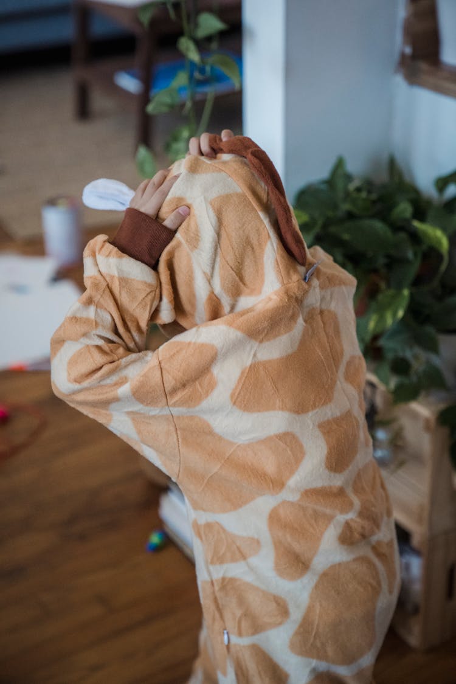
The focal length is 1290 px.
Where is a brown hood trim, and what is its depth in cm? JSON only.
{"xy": [272, 186], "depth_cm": 148.5}
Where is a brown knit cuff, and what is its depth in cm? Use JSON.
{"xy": [142, 236], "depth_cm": 148.1}
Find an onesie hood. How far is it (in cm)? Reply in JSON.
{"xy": [226, 236], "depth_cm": 148.3}
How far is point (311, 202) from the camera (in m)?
2.13
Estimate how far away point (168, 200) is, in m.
1.49
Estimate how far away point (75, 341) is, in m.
1.48
